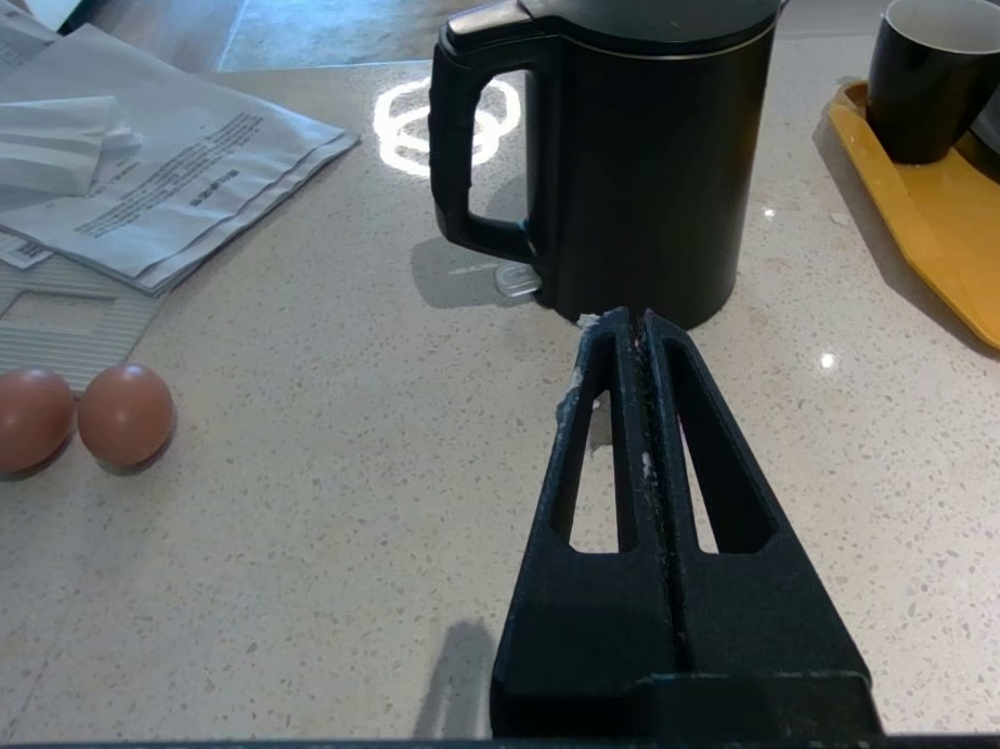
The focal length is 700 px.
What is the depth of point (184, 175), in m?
0.530
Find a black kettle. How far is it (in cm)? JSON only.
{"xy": [638, 43], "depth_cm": 30.0}
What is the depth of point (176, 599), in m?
0.331
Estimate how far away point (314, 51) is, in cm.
224.6
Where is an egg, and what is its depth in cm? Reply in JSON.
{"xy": [17, 428], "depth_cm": 35.8}
